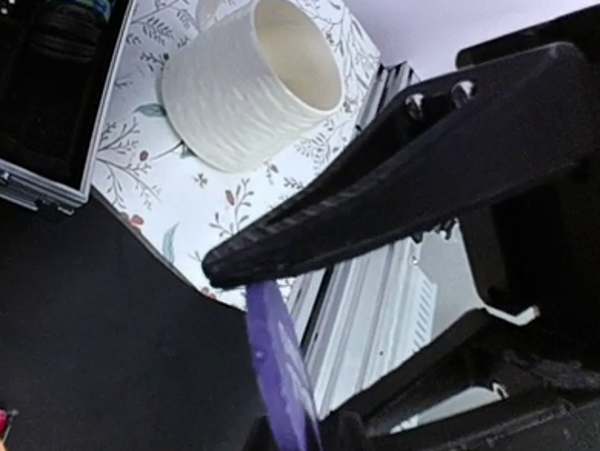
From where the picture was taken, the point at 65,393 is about 8.6 inches away.
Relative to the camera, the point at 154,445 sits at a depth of 9.4 inches.
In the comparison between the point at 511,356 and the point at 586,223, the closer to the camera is the point at 586,223.
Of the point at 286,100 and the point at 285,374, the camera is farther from the point at 286,100.
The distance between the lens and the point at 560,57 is 3.2 inches.
